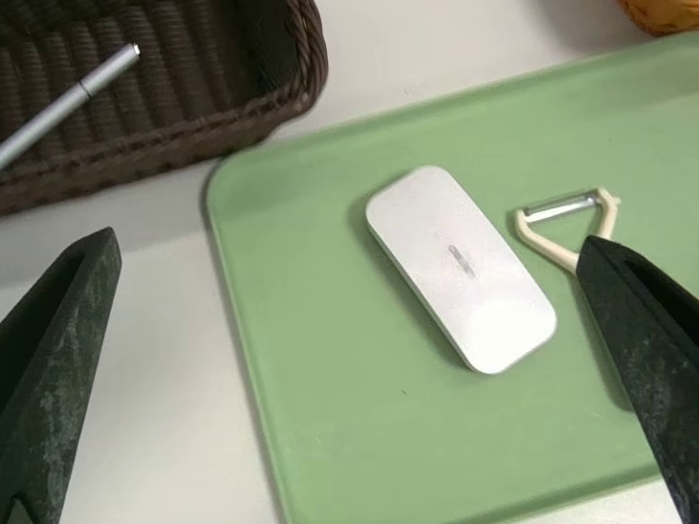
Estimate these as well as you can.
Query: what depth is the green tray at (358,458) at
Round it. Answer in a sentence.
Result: From where the picture was taken, the green tray at (358,458) is about 37 centimetres away.
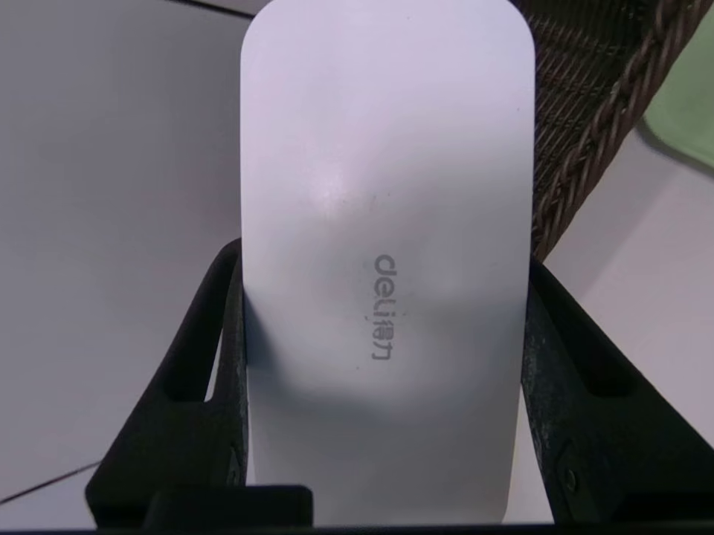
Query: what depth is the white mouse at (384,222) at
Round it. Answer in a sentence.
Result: From where the picture was taken, the white mouse at (384,222) is about 11 centimetres away.
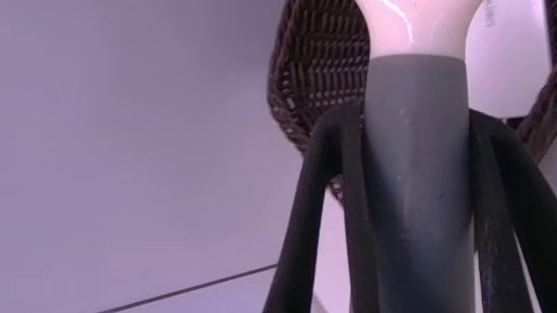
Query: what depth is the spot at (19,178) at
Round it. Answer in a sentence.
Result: From where the picture was taken, the spot at (19,178) is about 45 centimetres away.
